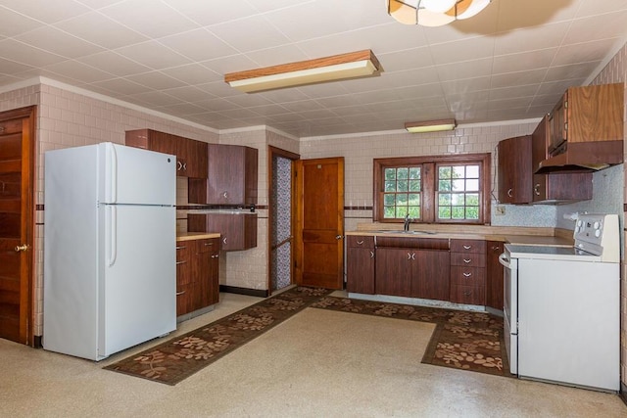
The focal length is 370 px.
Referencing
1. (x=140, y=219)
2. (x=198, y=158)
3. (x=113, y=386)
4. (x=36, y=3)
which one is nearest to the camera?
(x=36, y=3)

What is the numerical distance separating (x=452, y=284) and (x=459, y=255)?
1.25ft

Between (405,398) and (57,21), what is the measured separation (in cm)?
333

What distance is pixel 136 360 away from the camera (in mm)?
3064

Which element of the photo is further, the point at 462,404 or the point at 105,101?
the point at 105,101

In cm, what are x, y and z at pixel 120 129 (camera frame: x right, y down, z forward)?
(-213, -88, 413)

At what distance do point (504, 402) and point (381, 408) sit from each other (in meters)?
0.82

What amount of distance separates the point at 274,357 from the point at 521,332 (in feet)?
6.34

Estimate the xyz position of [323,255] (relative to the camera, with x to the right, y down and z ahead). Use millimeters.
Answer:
(164, 734, 5961)

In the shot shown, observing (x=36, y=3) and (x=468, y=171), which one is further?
(x=468, y=171)

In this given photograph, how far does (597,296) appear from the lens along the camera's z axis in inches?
102

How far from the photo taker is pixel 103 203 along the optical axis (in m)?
3.02

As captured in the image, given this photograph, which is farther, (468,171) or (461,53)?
(468,171)

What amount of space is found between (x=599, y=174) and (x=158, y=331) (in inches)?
163

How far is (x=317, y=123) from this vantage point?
520cm

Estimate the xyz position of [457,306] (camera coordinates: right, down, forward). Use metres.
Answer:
(1.79, 1.22, 4.66)

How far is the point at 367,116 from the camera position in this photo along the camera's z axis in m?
4.77

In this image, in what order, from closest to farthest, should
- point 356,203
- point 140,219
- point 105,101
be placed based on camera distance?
point 140,219 < point 105,101 < point 356,203

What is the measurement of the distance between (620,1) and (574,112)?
0.69 m

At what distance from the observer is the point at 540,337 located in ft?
8.87

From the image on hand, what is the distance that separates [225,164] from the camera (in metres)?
4.95

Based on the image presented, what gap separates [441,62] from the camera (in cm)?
306

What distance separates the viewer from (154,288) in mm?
3453
